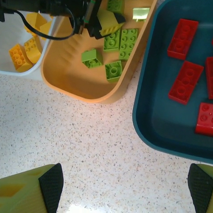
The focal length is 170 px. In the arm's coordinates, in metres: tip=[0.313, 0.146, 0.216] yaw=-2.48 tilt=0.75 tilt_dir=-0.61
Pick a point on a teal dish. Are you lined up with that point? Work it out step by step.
Teal dish: pixel (179, 120)
Spot straight below the gripper: (158, 159)
Gap right in the picture ≈ 0.038 m
Gap up in the picture ≈ 0.062 m
Picture right, in the arm's axes = (cos(yaw), sin(yaw)) = (cos(-2.48), sin(-2.48)) = (-0.789, -0.614)
Picture up, in the arm's axes = (-sin(yaw), cos(yaw)) = (0.614, -0.789)
Move = gap right · picture right + gap up · picture up = 0.038 · (-0.789, -0.614) + 0.062 · (0.614, -0.789) = (0.008, -0.072) m
Target = tip + move = (0.313, 0.146) + (0.008, -0.072) = (0.321, 0.074) m
Length of the move = √(0.008² + (-0.072)²) = 0.072 m
Lined up (within 0.02 m)? 0.072 ≥ 0.02, so no
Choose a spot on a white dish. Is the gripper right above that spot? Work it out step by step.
White dish: pixel (2, 49)
Spot straight below the gripper: (158, 159)
Gap right in the picture ≈ -0.334 m
Gap up in the picture ≈ 0.243 m
Picture right, in the arm's axes = (cos(yaw), sin(yaw)) = (cos(-2.48), sin(-2.48)) = (-0.789, -0.614)
Picture up, in the arm's axes = (-sin(yaw), cos(yaw)) = (0.614, -0.789)
Move = gap right · picture right + gap up · picture up = -0.334 · (-0.789, -0.614) + 0.243 · (0.614, -0.789) = (0.413, 0.013) m
Target = tip + move = (0.313, 0.146) + (0.413, 0.013) = (0.726, 0.159) m
Length of the move = √(0.413² + 0.013²) = 0.413 m
Lined up (within 0.02 m)? 0.413 ≥ 0.02, so no
